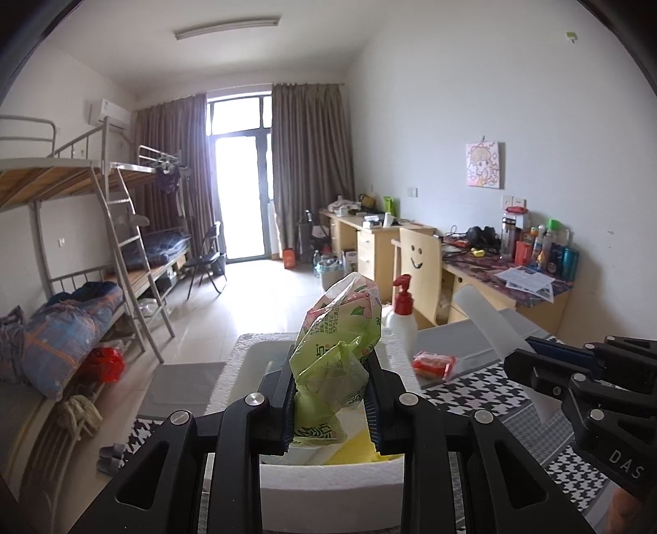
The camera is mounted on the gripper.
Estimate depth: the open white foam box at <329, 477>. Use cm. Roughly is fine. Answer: 12 centimeters.
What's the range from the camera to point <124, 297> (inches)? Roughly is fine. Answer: 55 inches.
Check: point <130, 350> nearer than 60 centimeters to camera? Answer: No.
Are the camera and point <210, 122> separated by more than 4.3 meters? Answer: No.
